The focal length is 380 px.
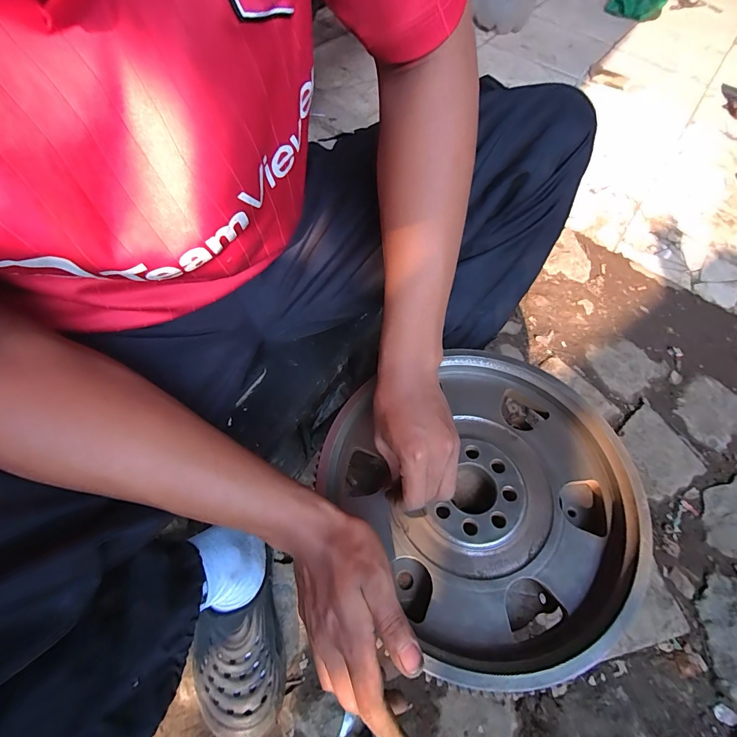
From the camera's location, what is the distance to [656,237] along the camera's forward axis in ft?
3.38

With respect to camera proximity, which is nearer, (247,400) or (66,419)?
(66,419)

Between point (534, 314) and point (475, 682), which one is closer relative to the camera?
point (475, 682)

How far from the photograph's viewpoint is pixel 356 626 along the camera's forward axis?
0.882 ft

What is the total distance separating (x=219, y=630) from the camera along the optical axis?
461mm

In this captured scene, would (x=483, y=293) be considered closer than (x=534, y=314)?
Yes

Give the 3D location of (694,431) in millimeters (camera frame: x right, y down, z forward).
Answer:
(634, 122, 729)

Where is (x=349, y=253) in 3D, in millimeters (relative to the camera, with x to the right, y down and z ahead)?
(-20, -124, 405)

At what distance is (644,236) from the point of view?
3.375 ft

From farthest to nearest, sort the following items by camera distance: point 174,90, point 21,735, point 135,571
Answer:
point 135,571
point 21,735
point 174,90

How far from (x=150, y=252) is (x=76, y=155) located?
55 millimetres

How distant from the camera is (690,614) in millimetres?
573

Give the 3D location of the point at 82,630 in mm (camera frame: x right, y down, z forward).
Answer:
(-200, 183, 262)

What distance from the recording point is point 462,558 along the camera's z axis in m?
0.36

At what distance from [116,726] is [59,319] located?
32.0 cm

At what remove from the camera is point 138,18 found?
0.17m

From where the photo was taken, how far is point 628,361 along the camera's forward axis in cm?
79.8

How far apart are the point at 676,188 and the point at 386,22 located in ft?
4.51

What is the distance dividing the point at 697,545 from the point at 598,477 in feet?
1.42

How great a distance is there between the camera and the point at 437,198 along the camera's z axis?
29.0 centimetres

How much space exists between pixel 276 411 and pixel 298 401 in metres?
0.03

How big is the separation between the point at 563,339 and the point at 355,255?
0.61 meters

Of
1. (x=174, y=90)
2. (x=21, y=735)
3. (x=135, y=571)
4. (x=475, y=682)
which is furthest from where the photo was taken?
(x=135, y=571)
